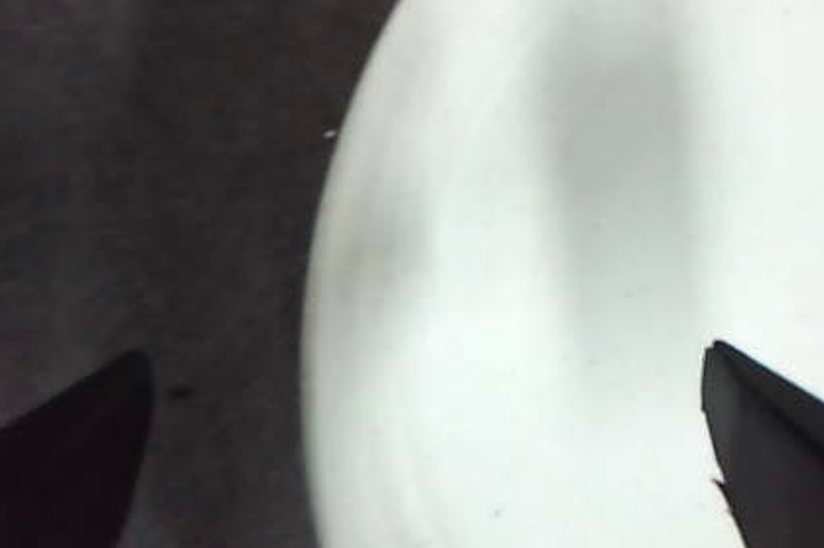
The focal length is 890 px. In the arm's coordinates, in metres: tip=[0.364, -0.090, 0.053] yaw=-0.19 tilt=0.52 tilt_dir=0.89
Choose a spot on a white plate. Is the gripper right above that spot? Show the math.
White plate: pixel (706, 81)
Going straight down, the gripper lands at: (405, 354)
Error right in the picture ~ 0.059 m
Error up in the picture ~ 0.047 m
Picture right, in the arm's axes = (cos(yaw), sin(yaw)) = (cos(-0.19), sin(-0.19)) = (0.982, -0.189)
Picture up, in the arm's axes = (-sin(yaw), cos(yaw)) = (0.189, 0.982)
Move = error right * picture right + error up * picture up = 0.059 * (0.982, -0.189) + 0.047 * (0.189, 0.982) = (0.067, 0.035) m
New position = tip + move = (0.364, -0.090) + (0.067, 0.035) = (0.431, -0.055) m
Distance to move = sqrt(0.067**2 + 0.035**2) = 0.076 m
Lined up (within 0.02 m)? 0.076 >= 0.02, so no
